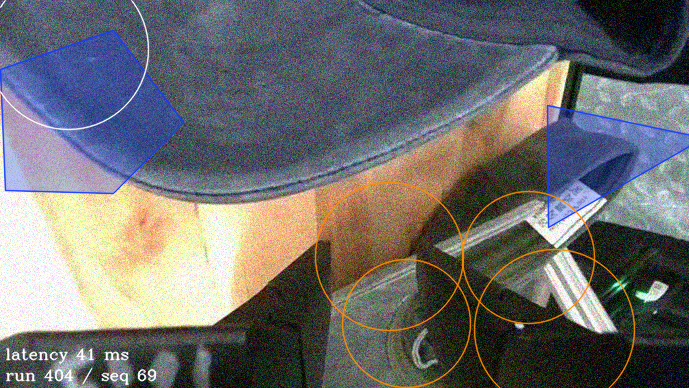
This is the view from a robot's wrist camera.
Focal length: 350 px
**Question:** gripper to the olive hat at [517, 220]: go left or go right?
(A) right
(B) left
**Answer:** A

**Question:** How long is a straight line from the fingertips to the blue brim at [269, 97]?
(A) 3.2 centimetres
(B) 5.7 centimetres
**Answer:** B

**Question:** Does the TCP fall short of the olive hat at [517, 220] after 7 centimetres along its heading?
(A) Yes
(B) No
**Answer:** B

